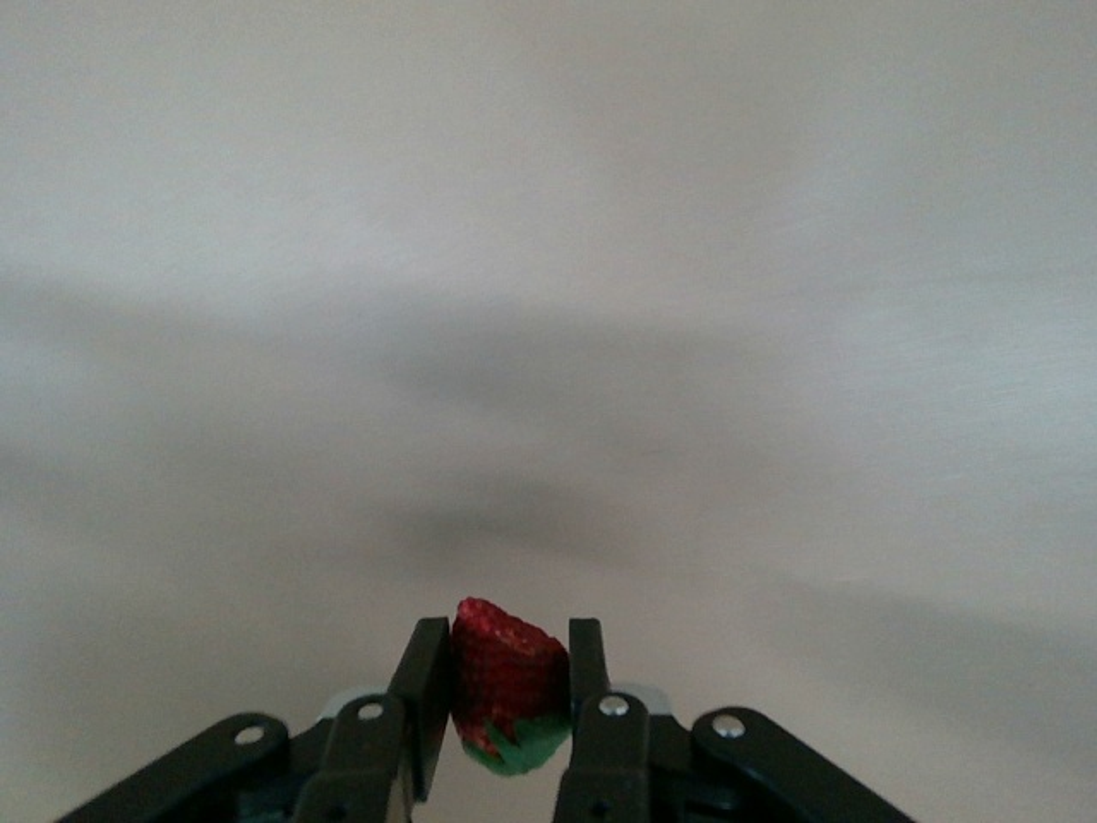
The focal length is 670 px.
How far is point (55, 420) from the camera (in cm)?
37.0
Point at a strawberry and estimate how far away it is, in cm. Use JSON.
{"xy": [511, 720], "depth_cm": 14.5}
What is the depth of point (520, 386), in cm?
29.2
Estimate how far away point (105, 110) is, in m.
0.344
